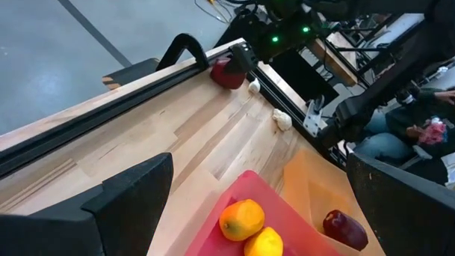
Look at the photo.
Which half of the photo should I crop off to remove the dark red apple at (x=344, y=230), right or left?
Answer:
right
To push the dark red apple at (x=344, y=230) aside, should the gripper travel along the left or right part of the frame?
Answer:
right
